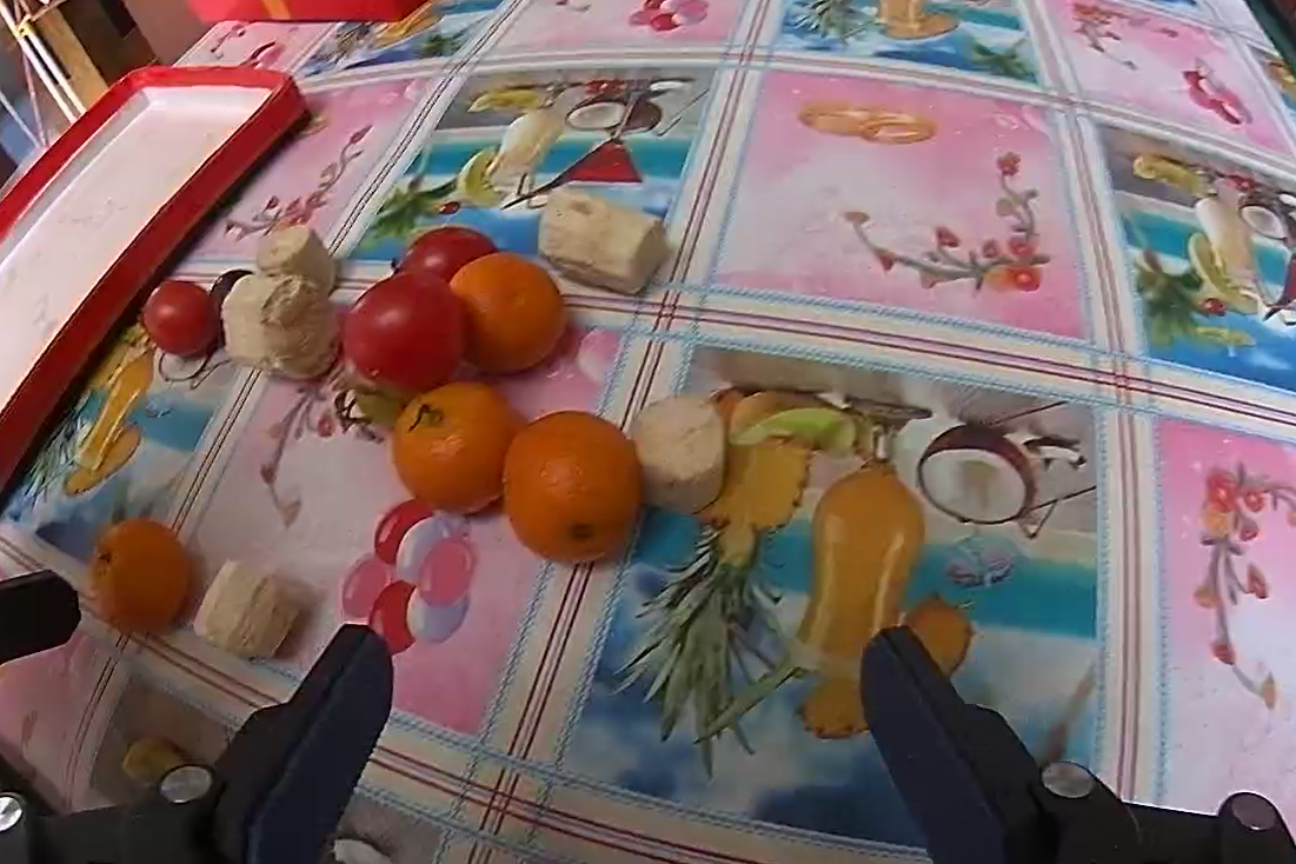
[request] To get the tomato located at 406,334 more centred, should the arm rotate the camera a bit right?
[A] yes [B] no
[reply] B
[request] In a photo editor, should I drag the beige cylindrical chunk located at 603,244 right or left to bring it horizontally closer to the tomato located at 406,334?
[A] left [B] right
[reply] A
